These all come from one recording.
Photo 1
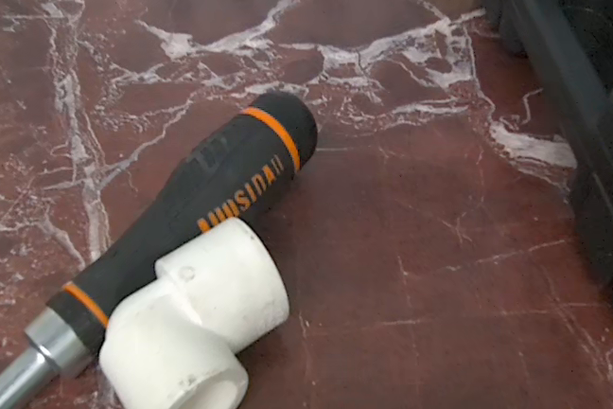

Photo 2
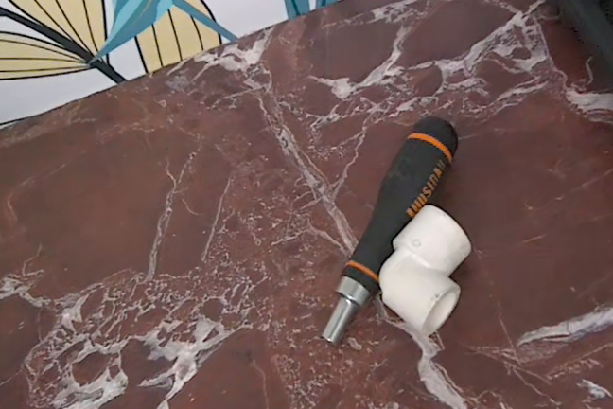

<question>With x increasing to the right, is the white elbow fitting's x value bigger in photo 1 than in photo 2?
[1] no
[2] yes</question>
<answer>1</answer>
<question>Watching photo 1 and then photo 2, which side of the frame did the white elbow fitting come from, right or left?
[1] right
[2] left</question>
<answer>2</answer>
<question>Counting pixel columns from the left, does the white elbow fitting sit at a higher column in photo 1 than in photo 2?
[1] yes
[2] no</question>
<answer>2</answer>
